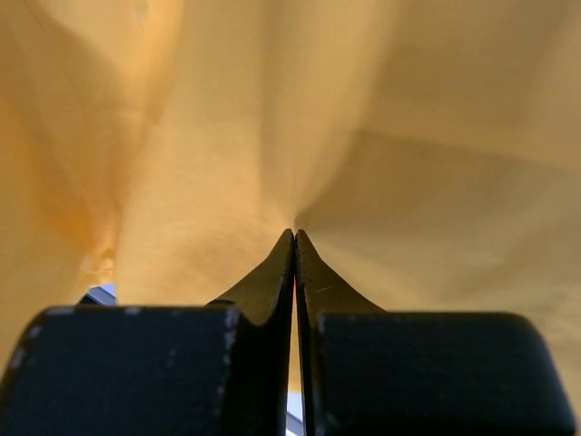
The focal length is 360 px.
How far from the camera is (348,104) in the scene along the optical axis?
5.32 inches

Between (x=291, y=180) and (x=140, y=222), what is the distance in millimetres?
104

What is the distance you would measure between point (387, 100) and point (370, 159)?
0.071 feet

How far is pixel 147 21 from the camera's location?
15.4cm

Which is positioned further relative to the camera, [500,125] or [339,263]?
[339,263]

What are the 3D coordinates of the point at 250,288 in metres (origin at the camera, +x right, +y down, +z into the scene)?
(-0.012, 0.020, 0.098)

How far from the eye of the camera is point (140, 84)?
6.87 inches

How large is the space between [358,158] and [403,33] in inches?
1.73

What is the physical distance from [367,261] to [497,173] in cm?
5.9

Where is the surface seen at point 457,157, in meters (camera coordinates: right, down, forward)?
(0.056, -0.020, 0.127)

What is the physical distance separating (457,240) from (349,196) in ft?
0.142

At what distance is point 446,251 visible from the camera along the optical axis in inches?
5.49

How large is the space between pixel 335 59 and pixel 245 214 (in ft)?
0.263

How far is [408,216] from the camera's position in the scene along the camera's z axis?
141 millimetres

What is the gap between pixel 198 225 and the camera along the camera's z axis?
0.191 m

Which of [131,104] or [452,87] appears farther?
[131,104]

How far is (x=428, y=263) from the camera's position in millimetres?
144

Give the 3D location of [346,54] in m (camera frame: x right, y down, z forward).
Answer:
(0.018, -0.056, 0.128)

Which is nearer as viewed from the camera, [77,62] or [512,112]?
[512,112]

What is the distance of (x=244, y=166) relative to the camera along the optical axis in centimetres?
16.4

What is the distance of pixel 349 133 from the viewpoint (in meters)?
0.138
